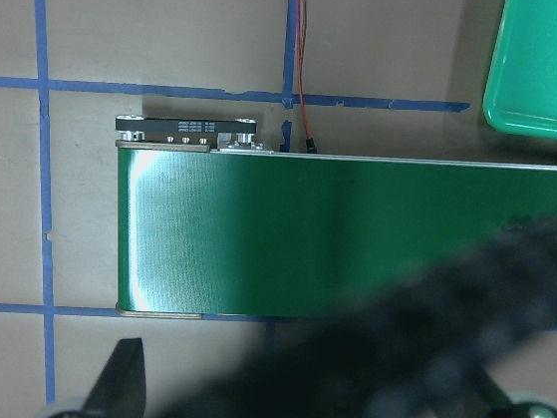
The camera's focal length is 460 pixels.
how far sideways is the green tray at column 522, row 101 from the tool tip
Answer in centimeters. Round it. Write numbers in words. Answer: Twenty-seven centimetres to the right.
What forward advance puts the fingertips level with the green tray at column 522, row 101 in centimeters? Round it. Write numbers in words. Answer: Thirty-two centimetres.
